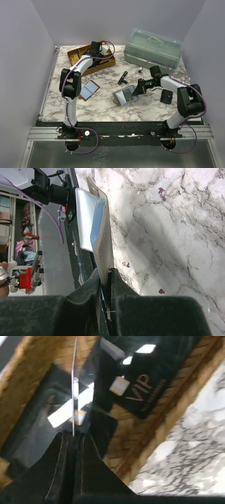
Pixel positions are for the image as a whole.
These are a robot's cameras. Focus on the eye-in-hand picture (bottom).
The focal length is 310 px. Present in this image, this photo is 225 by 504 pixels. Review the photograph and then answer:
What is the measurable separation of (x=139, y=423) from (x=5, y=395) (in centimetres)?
8.9

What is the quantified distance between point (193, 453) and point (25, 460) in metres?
0.120

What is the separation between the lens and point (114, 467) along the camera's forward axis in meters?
0.220

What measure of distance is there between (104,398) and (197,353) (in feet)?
0.215

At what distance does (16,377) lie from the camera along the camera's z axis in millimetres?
166

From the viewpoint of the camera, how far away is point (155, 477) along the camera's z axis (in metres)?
0.221

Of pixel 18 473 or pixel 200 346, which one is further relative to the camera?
pixel 18 473

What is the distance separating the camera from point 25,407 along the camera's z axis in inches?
8.65

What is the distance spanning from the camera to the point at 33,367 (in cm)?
18.1

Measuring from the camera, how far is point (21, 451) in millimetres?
229

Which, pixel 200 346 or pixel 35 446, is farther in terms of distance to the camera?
pixel 35 446

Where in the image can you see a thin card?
[74,385]

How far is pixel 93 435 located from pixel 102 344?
62mm

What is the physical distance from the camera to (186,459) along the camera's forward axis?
214 millimetres

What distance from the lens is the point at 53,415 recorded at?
21.8cm

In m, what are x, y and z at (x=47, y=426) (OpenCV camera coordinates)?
(-0.046, 0.004, 0.221)

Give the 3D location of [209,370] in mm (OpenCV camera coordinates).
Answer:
(42, -22, 138)

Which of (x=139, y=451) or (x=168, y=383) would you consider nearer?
(x=139, y=451)
